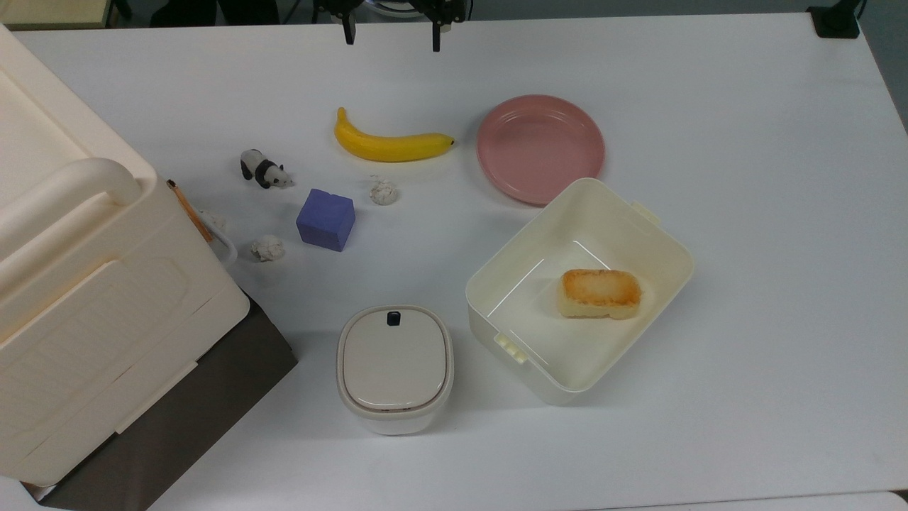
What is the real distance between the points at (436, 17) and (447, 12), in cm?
1.2
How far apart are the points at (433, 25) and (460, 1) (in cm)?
4.5
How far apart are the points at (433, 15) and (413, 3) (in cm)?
2.7
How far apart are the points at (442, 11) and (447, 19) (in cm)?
1.0
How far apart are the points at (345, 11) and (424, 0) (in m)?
0.080
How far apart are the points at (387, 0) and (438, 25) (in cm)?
5.6
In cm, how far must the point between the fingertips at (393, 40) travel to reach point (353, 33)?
4.3
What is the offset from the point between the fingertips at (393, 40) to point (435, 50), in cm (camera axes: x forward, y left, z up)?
-0.9, -4.6, -1.3
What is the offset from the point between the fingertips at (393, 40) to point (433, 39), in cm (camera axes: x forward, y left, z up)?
-2.2, -4.4, -0.6
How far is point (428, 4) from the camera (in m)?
0.614
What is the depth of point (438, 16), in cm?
62.5
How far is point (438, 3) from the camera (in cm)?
63.6
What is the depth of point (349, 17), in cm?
64.6
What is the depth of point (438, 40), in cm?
66.1
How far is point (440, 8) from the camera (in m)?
0.633
